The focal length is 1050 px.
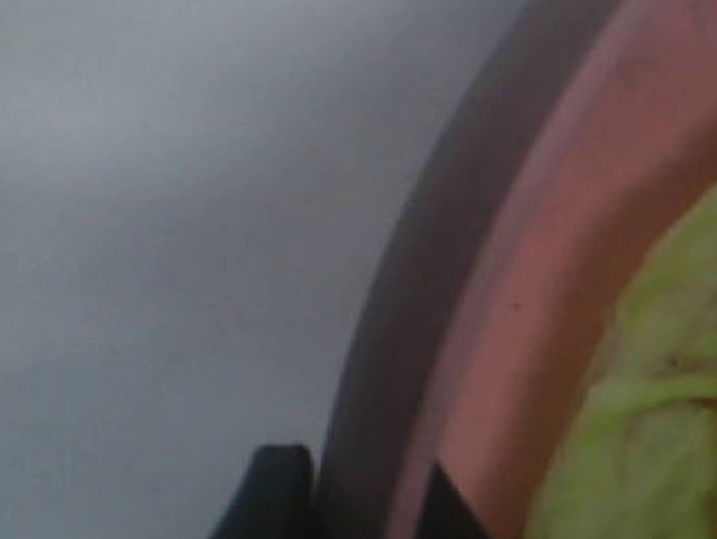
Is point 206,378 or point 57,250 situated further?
point 206,378

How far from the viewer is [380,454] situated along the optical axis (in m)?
0.091

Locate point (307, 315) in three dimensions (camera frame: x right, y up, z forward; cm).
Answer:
(-1.3, -1.2, 26.3)

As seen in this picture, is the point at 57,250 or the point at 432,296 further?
the point at 57,250

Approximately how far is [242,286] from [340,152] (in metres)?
0.040

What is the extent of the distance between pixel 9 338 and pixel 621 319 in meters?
0.150

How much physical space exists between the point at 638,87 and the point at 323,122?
0.133m

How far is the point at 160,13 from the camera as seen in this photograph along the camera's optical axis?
0.222 m

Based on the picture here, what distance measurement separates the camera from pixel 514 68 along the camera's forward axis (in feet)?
0.312

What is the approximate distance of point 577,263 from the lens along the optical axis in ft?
0.408

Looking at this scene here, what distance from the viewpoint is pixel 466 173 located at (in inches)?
3.66

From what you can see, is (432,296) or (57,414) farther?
(57,414)

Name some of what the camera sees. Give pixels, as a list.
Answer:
- pink plate [585, 143]

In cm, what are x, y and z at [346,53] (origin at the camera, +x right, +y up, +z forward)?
(-0.3, 5.1, 24.5)

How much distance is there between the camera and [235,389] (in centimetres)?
25.9

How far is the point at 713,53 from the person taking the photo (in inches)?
4.92

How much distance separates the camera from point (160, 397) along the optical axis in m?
0.250

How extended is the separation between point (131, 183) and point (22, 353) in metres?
0.044
